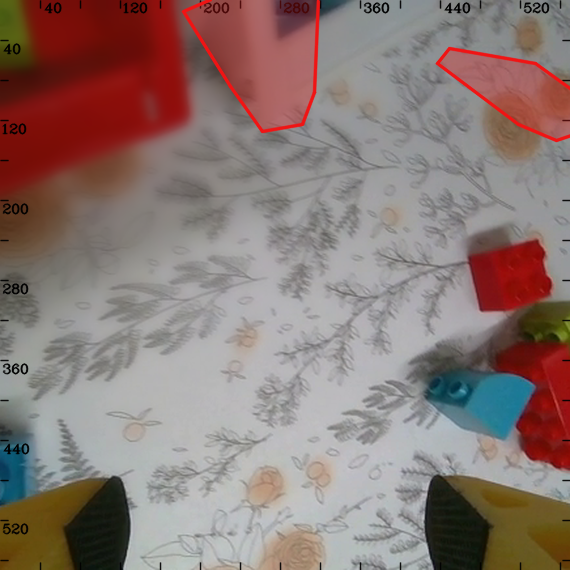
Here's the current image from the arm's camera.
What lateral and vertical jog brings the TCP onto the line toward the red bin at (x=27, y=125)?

Left 82 mm, up 55 mm

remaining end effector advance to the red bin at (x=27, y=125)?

110 mm

